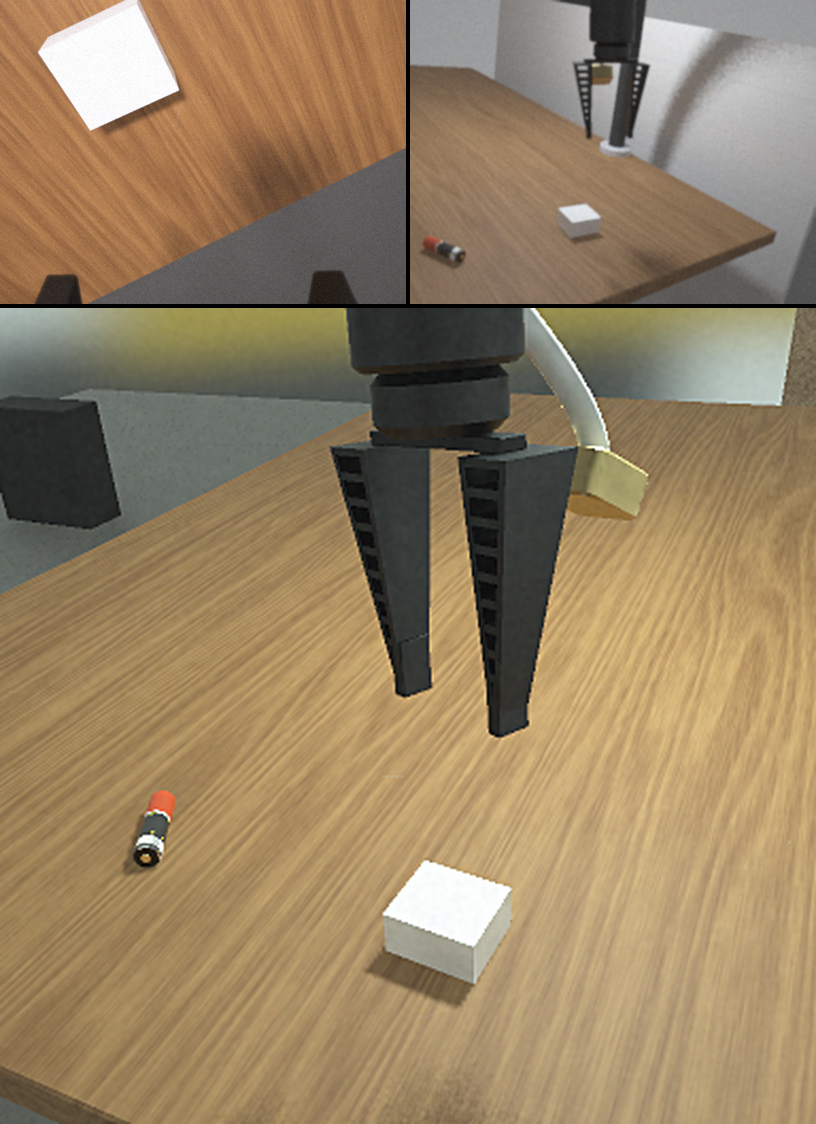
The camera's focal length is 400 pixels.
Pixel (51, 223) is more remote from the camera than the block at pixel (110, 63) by 8.5cm.
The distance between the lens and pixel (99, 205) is 30.5cm.
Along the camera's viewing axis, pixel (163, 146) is 28.7cm out.
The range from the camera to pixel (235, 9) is 24.6cm.
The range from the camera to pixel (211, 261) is 138.3cm.
